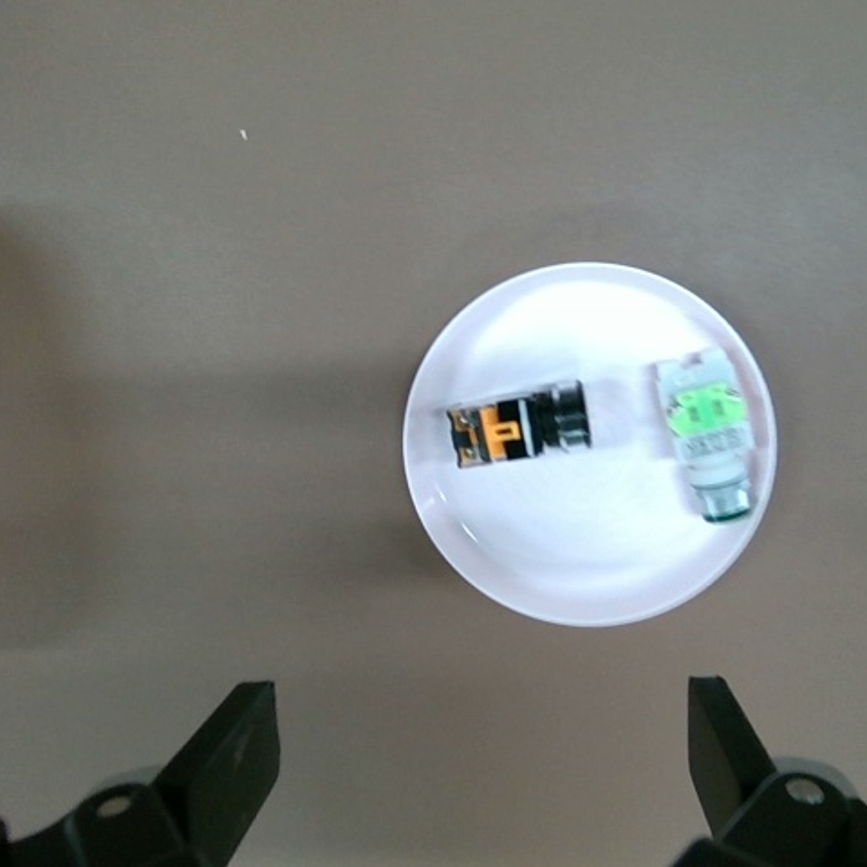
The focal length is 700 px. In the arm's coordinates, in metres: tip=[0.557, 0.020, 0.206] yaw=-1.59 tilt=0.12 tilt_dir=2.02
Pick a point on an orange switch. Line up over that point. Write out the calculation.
Orange switch: at (517, 430)
Going straight down, the gripper lands at: (545, 483)
Gap right in the picture ≈ -0.012 m
Gap up in the picture ≈ 0.033 m
Picture right, in the arm's axes = (cos(yaw), sin(yaw)) = (cos(-1.59), sin(-1.59)) = (-0.019, -1.000)
Picture up, in the arm's axes = (-sin(yaw), cos(yaw)) = (1.000, -0.019)
Move = gap right * picture right + gap up * picture up = -0.012 * (-0.019, -1.000) + 0.033 * (1.000, -0.019) = (0.033, 0.011) m
Target = tip + move = (0.557, 0.020) + (0.033, 0.011) = (0.590, 0.031) m
Distance to move = sqrt(0.033^2 + 0.011^2) = 0.035 m
Lined up already (within 0.02 m)? 0.035 >= 0.02, so no
